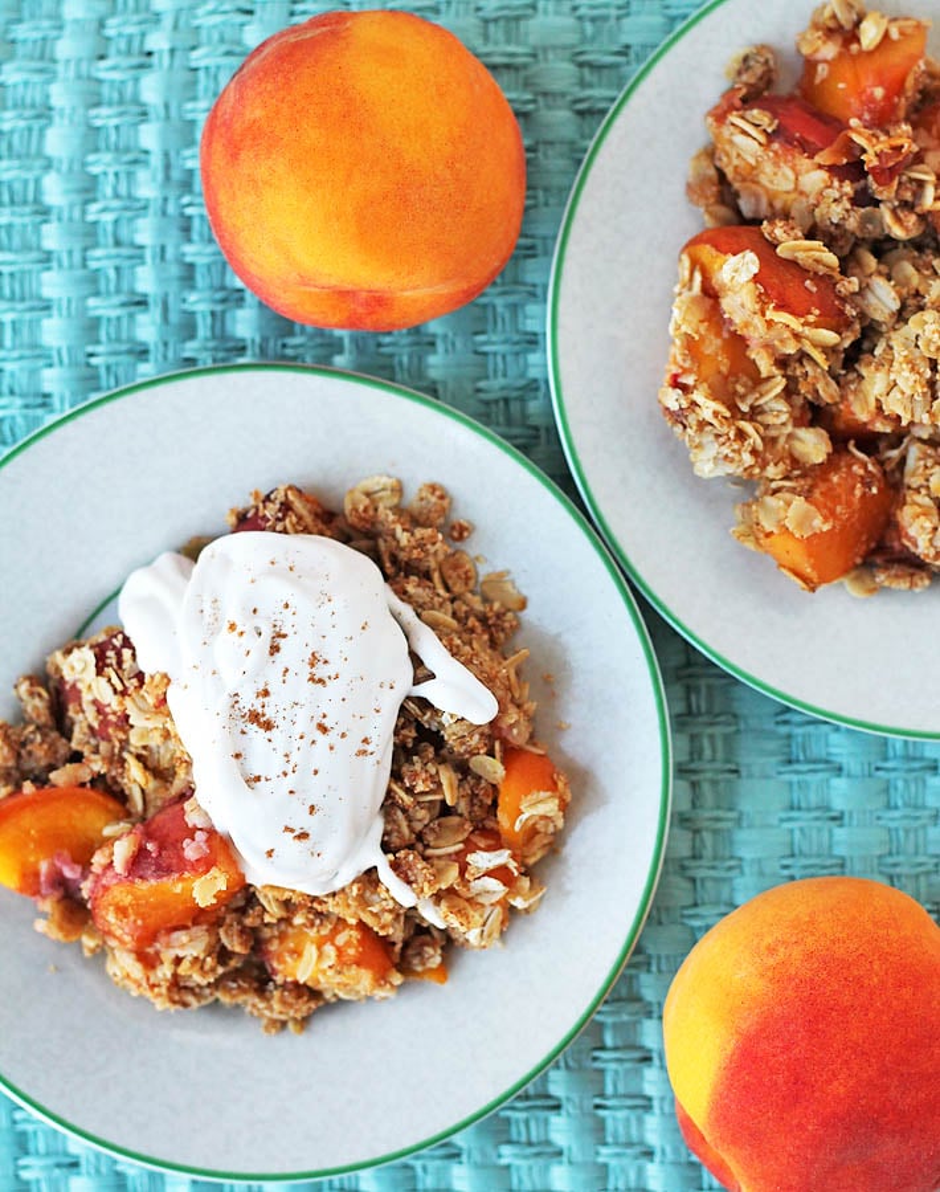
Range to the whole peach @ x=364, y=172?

roughly 436 mm

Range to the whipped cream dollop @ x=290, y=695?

roughly 447 mm

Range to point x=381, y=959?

roughly 465 mm

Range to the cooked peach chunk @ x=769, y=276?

roughly 444 mm

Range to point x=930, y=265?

roughly 459 mm

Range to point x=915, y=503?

roughly 454 mm

